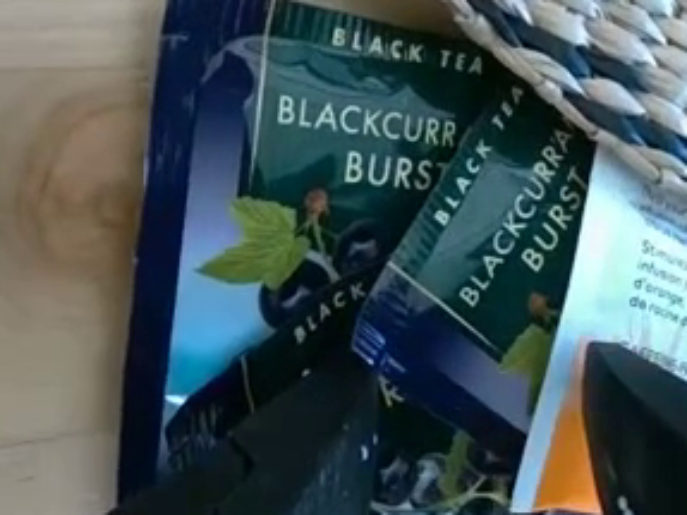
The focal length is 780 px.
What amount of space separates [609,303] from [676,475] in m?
0.04

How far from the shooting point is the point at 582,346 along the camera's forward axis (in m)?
0.11

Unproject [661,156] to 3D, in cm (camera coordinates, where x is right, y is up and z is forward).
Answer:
(4.7, 1.5, 11.2)

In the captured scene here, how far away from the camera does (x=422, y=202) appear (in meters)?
0.10

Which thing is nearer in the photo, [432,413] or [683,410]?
[683,410]

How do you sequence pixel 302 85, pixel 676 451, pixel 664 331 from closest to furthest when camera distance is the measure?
pixel 676 451 < pixel 302 85 < pixel 664 331

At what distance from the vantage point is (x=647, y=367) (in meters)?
0.09

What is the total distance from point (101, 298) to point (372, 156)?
0.04m

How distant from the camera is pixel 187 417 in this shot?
0.10 metres

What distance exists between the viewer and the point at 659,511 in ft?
0.26

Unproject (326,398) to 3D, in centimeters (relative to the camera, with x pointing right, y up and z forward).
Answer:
(-0.2, -1.5, 8.4)

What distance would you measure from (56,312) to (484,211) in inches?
2.21

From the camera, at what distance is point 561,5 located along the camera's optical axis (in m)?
0.10

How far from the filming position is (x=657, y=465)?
0.08m

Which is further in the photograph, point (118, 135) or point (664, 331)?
point (664, 331)

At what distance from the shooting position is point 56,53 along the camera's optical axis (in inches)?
3.46

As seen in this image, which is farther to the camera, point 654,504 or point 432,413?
point 432,413

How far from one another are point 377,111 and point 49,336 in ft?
0.16

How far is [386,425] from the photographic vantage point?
10.8 cm

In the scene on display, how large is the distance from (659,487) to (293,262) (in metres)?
0.05

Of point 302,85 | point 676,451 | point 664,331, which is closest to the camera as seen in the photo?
point 676,451

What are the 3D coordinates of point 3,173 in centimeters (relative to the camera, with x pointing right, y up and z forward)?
(-3.8, 0.9, 8.9)

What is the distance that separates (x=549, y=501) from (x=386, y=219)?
0.166 ft
